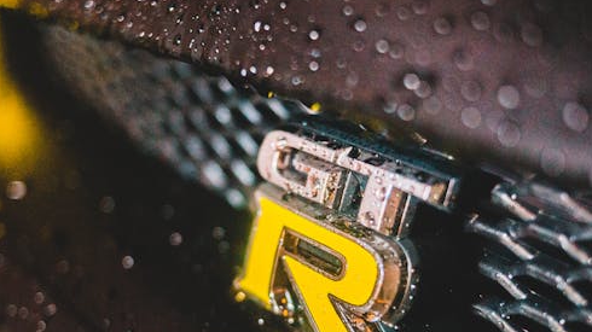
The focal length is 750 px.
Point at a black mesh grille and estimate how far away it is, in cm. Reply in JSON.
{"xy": [173, 110], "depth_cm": 38.0}
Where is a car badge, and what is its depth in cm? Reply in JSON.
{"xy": [341, 236], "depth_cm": 28.0}
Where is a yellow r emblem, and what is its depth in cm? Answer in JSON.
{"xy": [329, 274], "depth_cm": 28.8}
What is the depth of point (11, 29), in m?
0.366
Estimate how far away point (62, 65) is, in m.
0.385
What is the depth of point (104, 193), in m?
0.392
